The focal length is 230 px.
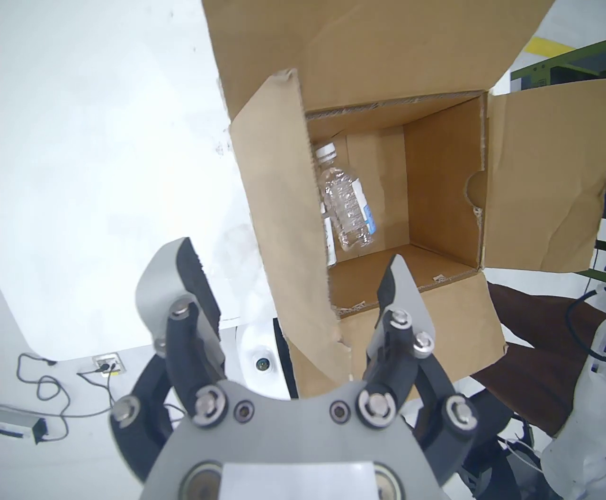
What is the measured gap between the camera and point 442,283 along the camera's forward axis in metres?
0.309

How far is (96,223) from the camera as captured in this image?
33.9 centimetres

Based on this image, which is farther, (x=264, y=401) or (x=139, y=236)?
(x=139, y=236)

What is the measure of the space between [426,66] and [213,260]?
38.1 cm

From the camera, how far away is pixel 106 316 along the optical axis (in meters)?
0.377

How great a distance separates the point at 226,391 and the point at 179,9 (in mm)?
465

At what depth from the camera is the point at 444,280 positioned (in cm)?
31.4

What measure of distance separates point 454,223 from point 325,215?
0.663 ft

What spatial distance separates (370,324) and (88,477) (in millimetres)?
1929

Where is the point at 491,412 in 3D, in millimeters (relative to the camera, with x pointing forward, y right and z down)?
(1103, 1046, 861)

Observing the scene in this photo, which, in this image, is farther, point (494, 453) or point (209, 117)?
point (494, 453)

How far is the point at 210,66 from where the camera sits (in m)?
0.318

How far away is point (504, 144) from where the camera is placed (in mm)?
261

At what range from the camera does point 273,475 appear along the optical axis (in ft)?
0.154

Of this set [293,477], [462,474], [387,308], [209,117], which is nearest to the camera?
[293,477]

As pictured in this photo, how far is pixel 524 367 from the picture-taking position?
601 mm

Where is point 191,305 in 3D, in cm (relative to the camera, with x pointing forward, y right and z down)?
(9.0, -4.2, 2.2)

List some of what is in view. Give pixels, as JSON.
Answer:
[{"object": "clear water bottle", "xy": [344, 208]}, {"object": "small white bottle", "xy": [329, 239]}]
